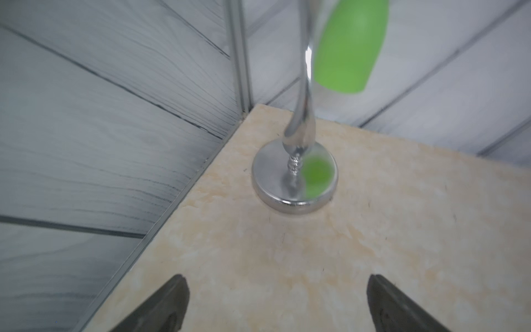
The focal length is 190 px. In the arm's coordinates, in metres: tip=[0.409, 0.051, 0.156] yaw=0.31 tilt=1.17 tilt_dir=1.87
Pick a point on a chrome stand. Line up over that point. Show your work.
Chrome stand: pixel (294, 180)
Going straight down, the gripper lands at: (268, 313)
Offset right in the image ≈ 0.037 m
Offset up in the image ≈ 0.150 m
Image right, in the arm's axes = (cos(yaw), sin(yaw)) = (cos(0.31), sin(0.31)) = (0.952, 0.305)
Image up, in the arm's axes = (-sin(yaw), cos(yaw)) = (-0.305, 0.952)
Move = offset right × image right + offset up × image up = 0.037 × (0.952, 0.305) + 0.150 × (-0.305, 0.952) = (-0.011, 0.154) m
Target = tip + move = (0.409, 0.051) + (-0.011, 0.154) = (0.398, 0.205) m
Distance to move = √((-0.011)² + 0.154²) = 0.154 m
Already lined up (within 0.02 m)? 0.154 ≥ 0.02, so no
